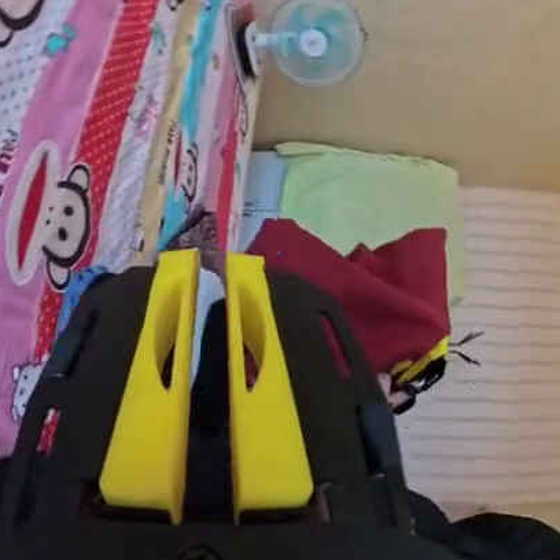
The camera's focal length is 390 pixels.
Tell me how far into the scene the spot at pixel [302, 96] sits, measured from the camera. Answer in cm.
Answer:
175.4 centimetres
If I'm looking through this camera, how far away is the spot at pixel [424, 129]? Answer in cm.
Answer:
192.9 centimetres
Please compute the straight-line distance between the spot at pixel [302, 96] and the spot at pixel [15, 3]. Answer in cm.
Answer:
160.7 centimetres
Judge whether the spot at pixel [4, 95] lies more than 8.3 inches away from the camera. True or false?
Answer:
True
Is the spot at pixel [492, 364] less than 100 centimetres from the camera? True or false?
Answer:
False
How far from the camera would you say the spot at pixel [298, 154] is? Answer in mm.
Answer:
2130 millimetres
